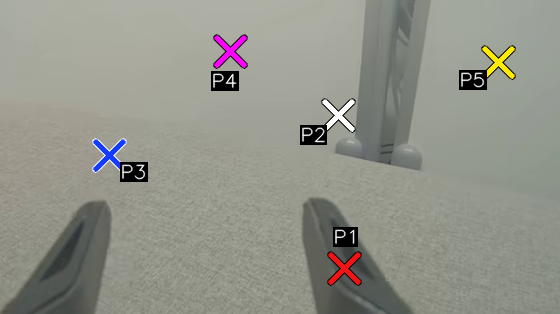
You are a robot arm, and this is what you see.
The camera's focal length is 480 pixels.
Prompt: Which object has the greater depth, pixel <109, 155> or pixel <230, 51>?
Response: pixel <230, 51>

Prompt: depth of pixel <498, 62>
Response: 0.580 m

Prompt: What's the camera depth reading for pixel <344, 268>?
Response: 0.085 m

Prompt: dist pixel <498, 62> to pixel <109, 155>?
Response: 0.445 m

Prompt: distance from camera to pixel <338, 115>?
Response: 0.682 m

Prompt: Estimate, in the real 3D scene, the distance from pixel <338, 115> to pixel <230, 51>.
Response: 0.185 m

